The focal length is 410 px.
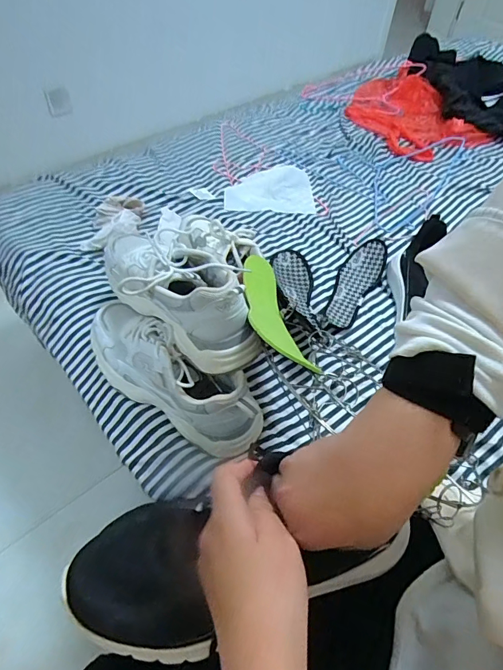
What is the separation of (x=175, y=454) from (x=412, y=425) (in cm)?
37.6

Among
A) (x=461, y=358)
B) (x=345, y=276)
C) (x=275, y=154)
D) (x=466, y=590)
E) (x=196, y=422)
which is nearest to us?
(x=461, y=358)

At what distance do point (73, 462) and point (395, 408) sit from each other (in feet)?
2.984

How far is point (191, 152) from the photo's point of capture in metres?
0.945

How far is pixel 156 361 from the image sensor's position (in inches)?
19.73

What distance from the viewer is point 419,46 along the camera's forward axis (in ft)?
3.831

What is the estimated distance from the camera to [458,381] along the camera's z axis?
214 mm

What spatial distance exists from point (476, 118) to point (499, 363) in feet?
3.598

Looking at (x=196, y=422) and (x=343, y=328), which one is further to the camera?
(x=343, y=328)

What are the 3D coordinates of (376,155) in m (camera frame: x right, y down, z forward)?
(0.308, -0.444, 1.010)

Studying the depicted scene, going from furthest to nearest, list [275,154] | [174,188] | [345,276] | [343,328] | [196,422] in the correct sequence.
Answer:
[275,154] > [174,188] > [345,276] > [343,328] > [196,422]

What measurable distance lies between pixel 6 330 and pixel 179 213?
67.9 cm

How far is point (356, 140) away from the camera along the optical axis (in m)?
1.033

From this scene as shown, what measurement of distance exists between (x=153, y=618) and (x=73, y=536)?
72.4 centimetres

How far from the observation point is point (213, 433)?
1.660 feet

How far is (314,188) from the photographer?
2.959 feet

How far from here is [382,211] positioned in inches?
34.61

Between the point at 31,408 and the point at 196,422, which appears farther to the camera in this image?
the point at 31,408

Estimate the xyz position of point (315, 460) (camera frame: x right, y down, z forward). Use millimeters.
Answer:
(41, 82, 265)

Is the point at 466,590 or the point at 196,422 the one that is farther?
the point at 196,422

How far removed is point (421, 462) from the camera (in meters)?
0.226

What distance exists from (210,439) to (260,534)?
25.9cm

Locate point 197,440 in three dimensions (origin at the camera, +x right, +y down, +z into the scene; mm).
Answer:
(-69, 136, 524)
